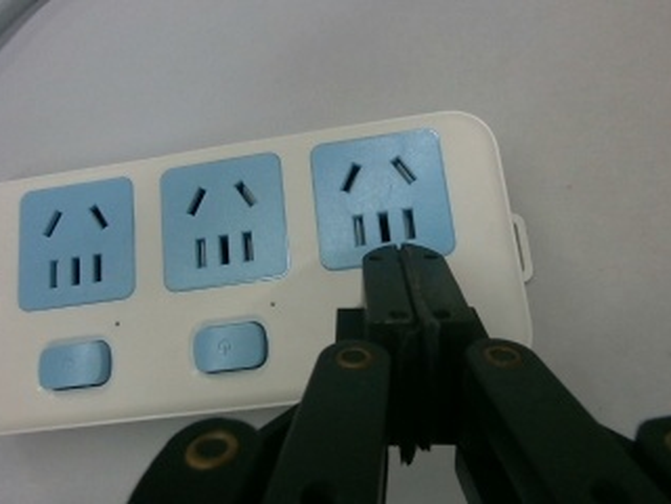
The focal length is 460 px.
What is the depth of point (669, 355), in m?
0.133
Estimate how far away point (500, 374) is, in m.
0.067
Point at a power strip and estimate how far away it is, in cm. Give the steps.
Pixel: (135, 286)
Opposite edges: (193, 153), (234, 408)
Size in pixels = sqrt((234 - 193)^2 + (408 - 153)^2) = 258 px
Real size ≈ 6.9 cm
Depth = focal length * real size / size in pixels = 460 * 6.9 / 258 = 12.3 cm
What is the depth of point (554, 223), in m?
0.143
